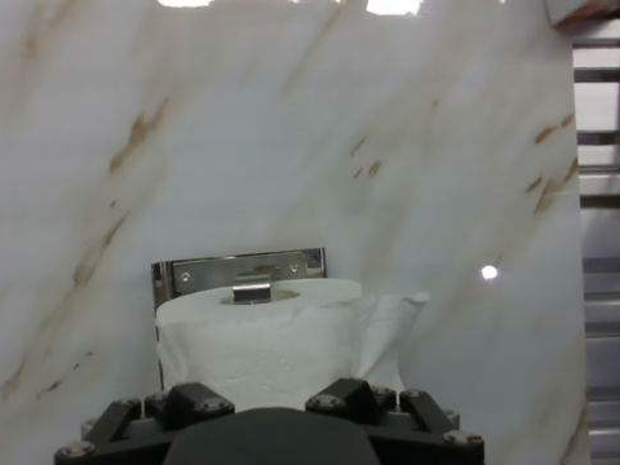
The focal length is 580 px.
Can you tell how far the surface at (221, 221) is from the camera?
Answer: approximately 13.8 in
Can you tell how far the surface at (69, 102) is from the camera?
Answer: approximately 13.4 in
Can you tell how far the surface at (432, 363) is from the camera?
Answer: approximately 14.3 in
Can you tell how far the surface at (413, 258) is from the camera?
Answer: approximately 14.2 in
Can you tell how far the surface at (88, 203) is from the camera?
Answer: approximately 13.5 in
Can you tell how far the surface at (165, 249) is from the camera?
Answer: approximately 13.6 in
